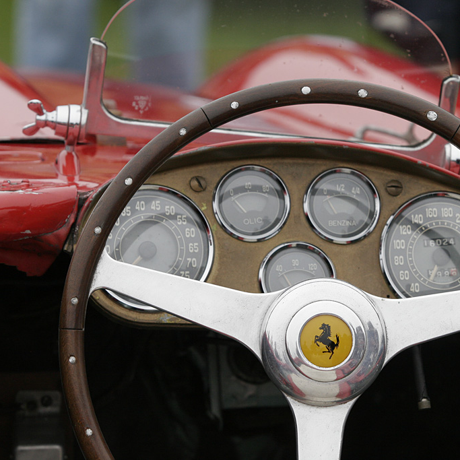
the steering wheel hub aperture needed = 0.098 m
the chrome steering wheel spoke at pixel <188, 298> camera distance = 0.880 m
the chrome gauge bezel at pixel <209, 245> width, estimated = 0.112 m
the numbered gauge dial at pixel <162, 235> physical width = 0.113 m
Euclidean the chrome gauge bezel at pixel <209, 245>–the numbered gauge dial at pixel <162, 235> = 0.045 m
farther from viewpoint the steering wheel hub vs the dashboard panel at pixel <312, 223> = The dashboard panel
